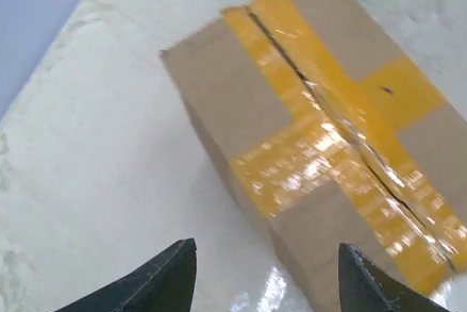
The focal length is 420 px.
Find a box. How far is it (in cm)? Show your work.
Location: (335, 144)
Opposite edges: (248, 6), (442, 282)
Span in the image = √((442 - 248)² + (282 - 6)²) = 337 px
True span ≈ 24.2 cm
Depth = focal length · true span / span in the image = 420 · 24.2 / 337 = 30.2 cm
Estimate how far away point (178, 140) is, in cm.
48.5
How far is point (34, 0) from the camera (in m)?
0.493
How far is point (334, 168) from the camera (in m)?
0.277
